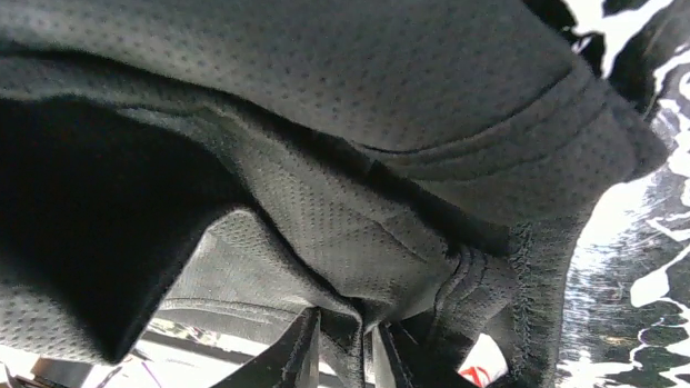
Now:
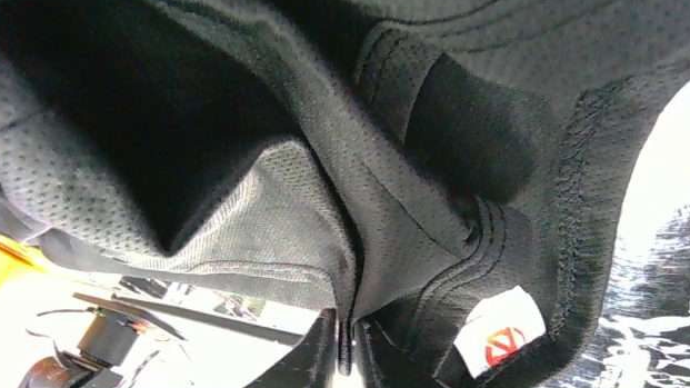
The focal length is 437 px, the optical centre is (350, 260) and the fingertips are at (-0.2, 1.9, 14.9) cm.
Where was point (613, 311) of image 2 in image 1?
[563, 356]
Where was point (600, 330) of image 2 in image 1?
[557, 373]
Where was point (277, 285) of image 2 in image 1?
[239, 322]
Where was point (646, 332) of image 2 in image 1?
[592, 374]
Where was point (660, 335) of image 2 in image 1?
[605, 376]
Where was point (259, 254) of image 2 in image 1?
[221, 293]
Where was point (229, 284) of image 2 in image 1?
[191, 318]
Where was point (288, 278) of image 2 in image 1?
[250, 318]
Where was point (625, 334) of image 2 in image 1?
[573, 374]
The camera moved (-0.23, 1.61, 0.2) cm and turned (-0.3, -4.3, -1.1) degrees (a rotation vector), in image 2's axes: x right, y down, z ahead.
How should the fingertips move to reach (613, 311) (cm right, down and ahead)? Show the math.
In image 1: (563, 356)
Lens distortion: small
With the camera's turn undone = (563, 356) rotated by (0.3, 4.3, 1.1) degrees = (603, 362)
Shift in y = 362 - 311 = 51 px
Pixels from centre = 362 - 260 = 102 px
Depth = (focal length × move down - pixels from centre × move ahead) / shift = (437 × 1.61 - 102 × 0.2) / 51 = (703.57 - 20.4) / 51 = 683.17 / 51 = 13.4 cm
Right of the camera = (x - centre x) × depth / focal length = (613 - 350) × 13.4 / 437 = 8.1 cm
Down from the camera = (y - centre y) × depth / focal length = (311 - 260) × 13.4 / 437 = 1.6 cm
Offset = (right, down, depth) - fingertips = (8.1, 1.6, 13.4) - (-0.2, 1.9, 14.9) = (8.3, -0.3, -1.5) cm
Between the fingers? no
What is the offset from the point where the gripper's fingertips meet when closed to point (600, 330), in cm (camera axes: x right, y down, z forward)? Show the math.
In image 1: (557, 373)
Lens distortion: small
With the camera's turn undone = (557, 373) rotated by (0.3, 4.3, 1.1) degrees = (596, 379)
Shift in y = 379 - 330 = 49 px
Pixels from centre = 379 - 260 = 119 px
Depth = (focal length × move down - pixels from centre × move ahead) / shift = (437 × 1.61 - 119 × 0.2) / 49 = (703.57 - 23.8) / 49 = 679.77 / 49 = 13.9 cm
Right of the camera ≈ 8.1 cm
Down from the camera ≈ 2.3 cm
Offset = (right, down, depth) - fingertips = (8.1, 2.3, 13.9) - (-0.2, 1.9, 14.9) = (8.3, 0.4, -1.0) cm
Between the fingers? no
